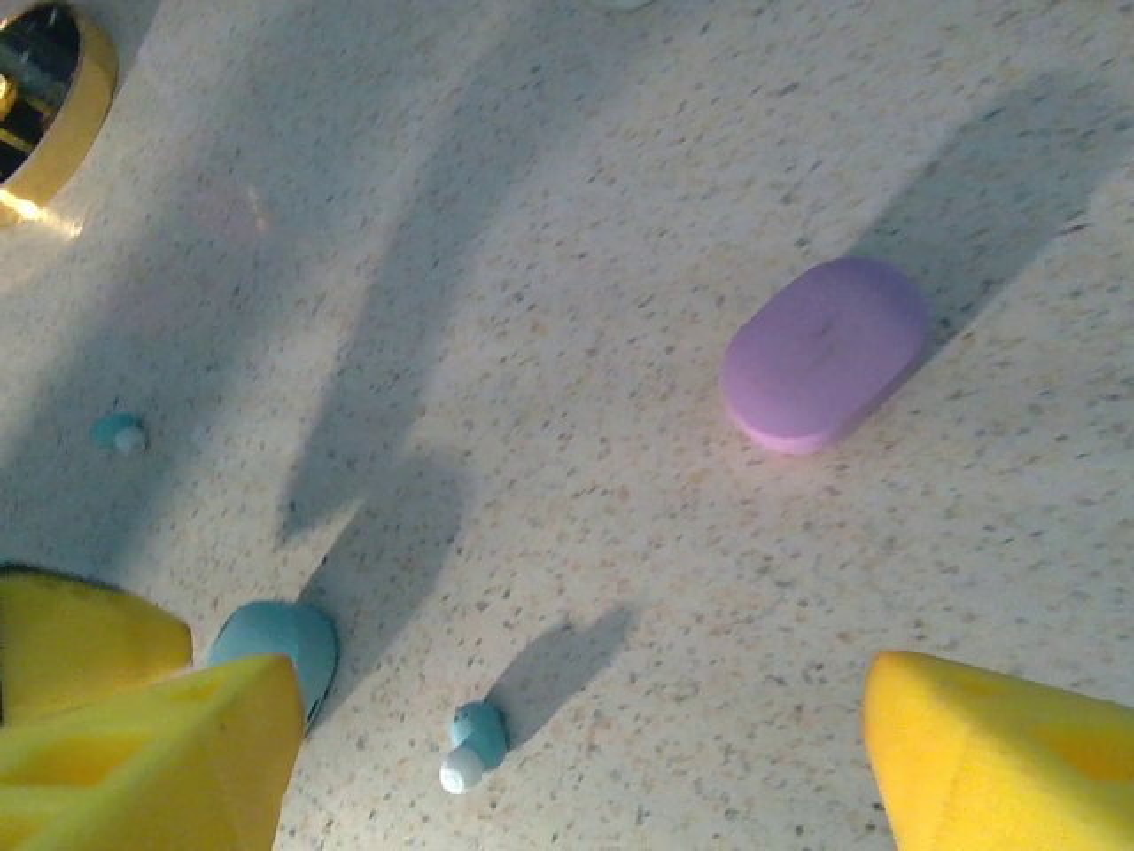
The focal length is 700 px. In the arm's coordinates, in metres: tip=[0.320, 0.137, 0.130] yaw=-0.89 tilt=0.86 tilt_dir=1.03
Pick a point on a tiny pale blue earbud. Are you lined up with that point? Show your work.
Tiny pale blue earbud: pixel (479, 734)
Going straight down, the gripper lands at: (734, 679)
Offset right in the picture ≈ -0.076 m
Offset up in the picture ≈ -0.016 m
Picture right, in the arm's axes = (cos(yaw), sin(yaw)) = (cos(-0.89), sin(-0.89)) = (0.629, -0.777)
Picture up, in the arm's axes = (-sin(yaw), cos(yaw)) = (0.777, 0.629)
Move = offset right × picture right + offset up × picture up = -0.076 × (0.629, -0.777) + (-0.016) × (0.777, 0.629) = (-0.060, 0.049) m
Target = tip + move = (0.320, 0.137) + (-0.060, 0.049) = (0.260, 0.186) m
Length of the move = √((-0.060)² + 0.049²) = 0.077 m
Lined up (within 0.02 m)? 0.077 ≥ 0.02, so no
